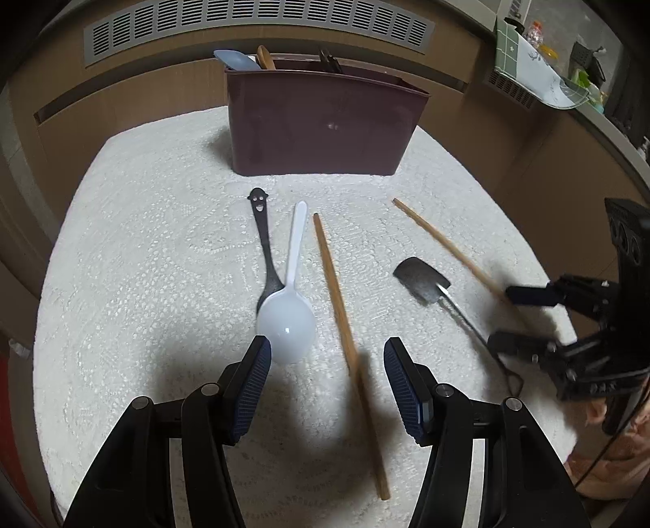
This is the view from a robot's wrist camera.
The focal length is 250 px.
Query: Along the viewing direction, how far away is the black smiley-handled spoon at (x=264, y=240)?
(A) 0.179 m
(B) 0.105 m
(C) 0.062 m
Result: A
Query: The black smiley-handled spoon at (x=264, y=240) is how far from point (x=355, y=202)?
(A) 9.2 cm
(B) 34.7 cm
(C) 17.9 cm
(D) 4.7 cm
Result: A
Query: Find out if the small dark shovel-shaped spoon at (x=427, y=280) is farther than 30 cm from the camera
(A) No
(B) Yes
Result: A
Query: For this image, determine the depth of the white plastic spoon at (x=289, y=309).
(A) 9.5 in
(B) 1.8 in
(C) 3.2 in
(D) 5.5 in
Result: D
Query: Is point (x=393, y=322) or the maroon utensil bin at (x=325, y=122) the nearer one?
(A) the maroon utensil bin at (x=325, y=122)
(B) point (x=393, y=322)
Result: B
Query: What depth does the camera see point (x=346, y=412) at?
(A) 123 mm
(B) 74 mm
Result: A
